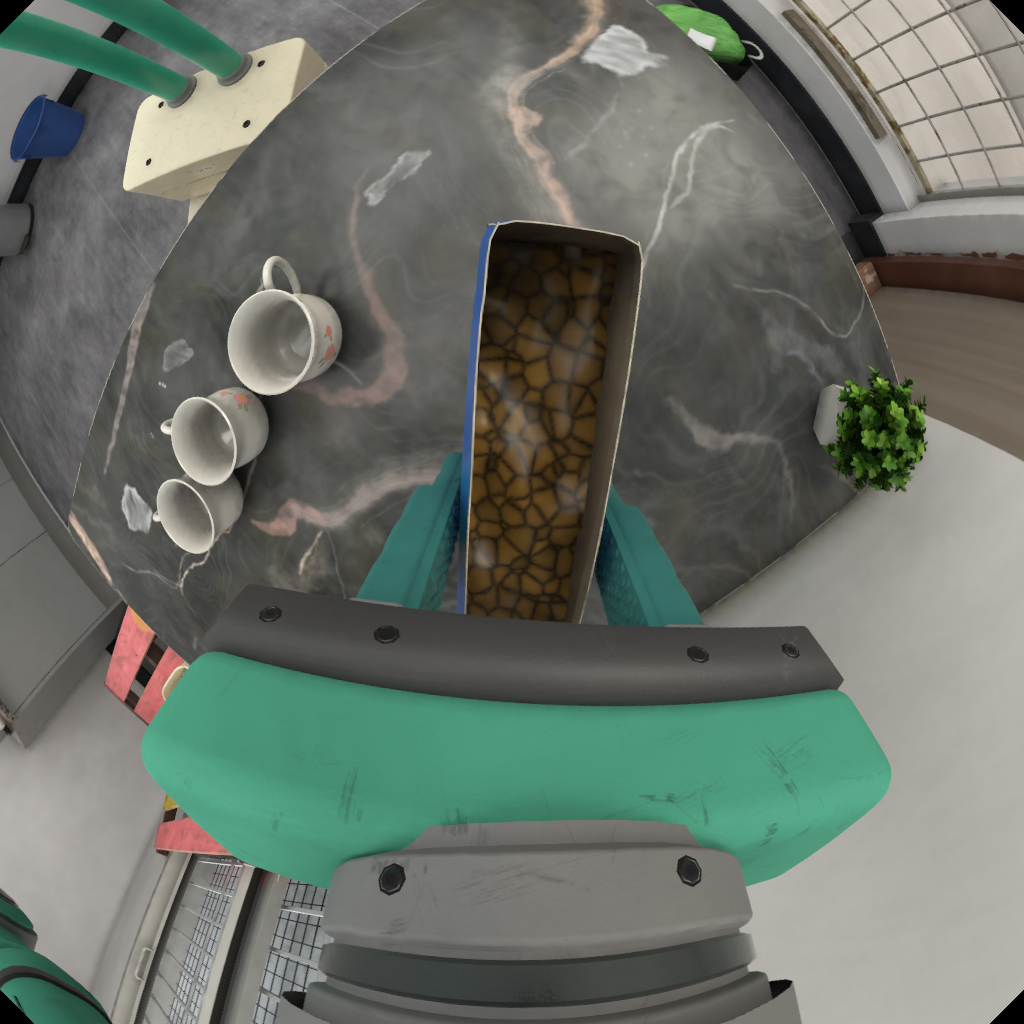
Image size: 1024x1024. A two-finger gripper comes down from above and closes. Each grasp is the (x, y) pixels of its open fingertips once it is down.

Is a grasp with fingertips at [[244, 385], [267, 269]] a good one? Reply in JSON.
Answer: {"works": false, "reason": "slips"}

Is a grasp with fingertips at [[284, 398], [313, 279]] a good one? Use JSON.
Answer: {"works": true}

